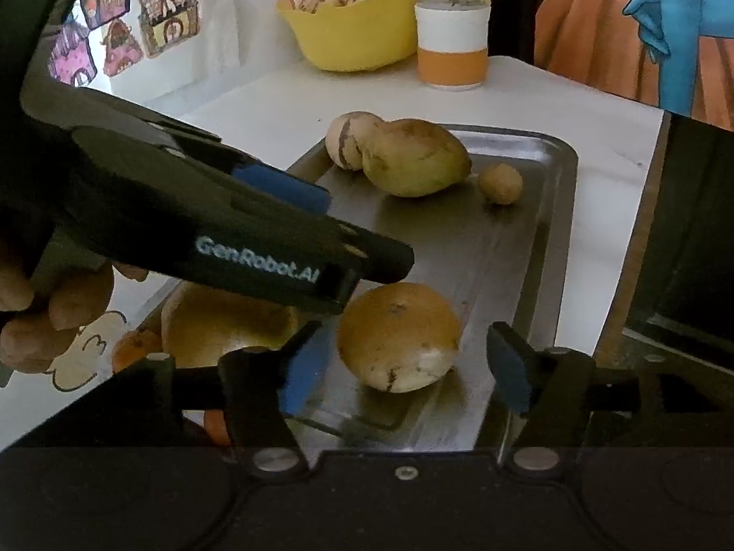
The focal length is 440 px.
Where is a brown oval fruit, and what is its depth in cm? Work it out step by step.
Location: (400, 333)
Opposite edges: (399, 283), (399, 392)
Apparent size = 392 − 283 = 109 px
Actual size ≈ 3.7 cm
Distance = focal length × actual size ÷ apparent size = 440 × 3.7 ÷ 109 = 14.9 cm
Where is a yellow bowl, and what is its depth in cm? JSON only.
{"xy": [373, 33], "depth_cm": 47.3}
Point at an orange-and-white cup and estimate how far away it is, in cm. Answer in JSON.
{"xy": [453, 33], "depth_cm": 43.5}
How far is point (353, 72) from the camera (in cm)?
54.2
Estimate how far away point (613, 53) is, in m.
0.67
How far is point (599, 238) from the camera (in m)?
0.26
